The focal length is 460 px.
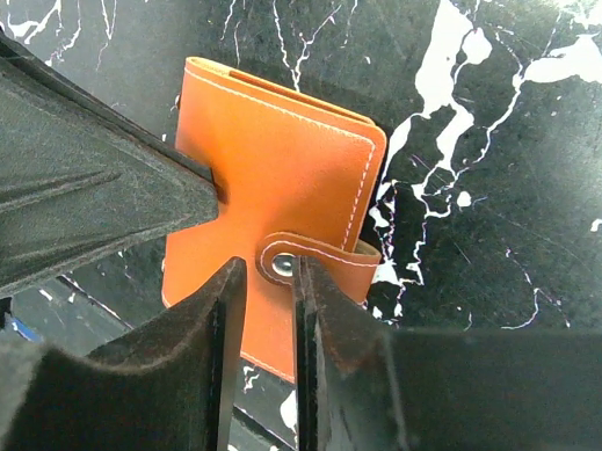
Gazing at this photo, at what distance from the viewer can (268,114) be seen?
14.0 cm

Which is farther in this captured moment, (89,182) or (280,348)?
(280,348)

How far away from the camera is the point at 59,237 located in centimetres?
13.3

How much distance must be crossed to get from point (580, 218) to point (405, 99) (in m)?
0.059

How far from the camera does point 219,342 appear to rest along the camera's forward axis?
0.306ft

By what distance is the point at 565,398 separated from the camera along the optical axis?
0.032 m

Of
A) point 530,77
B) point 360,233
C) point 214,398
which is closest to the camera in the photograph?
point 214,398

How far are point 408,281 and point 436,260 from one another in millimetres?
13

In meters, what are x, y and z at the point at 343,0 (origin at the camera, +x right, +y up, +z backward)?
(0.013, 0.067, -0.134)

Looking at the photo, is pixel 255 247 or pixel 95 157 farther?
pixel 255 247

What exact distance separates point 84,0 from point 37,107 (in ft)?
0.327

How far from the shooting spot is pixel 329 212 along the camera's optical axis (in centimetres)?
14.4

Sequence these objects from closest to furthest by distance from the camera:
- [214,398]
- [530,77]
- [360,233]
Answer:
[214,398] → [530,77] → [360,233]

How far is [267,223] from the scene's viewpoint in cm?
15.5

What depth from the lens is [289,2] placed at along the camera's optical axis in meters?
0.142

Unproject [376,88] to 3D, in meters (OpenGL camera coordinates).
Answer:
(0.023, 0.042, -0.139)

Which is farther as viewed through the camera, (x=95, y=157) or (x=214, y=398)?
(x=95, y=157)

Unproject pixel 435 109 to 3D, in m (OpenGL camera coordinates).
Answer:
(0.039, 0.034, -0.133)

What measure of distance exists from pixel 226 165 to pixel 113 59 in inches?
3.08

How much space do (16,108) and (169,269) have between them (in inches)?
3.60

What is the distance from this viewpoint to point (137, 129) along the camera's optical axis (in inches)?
5.75

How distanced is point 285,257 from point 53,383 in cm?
12.0

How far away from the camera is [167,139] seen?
187mm
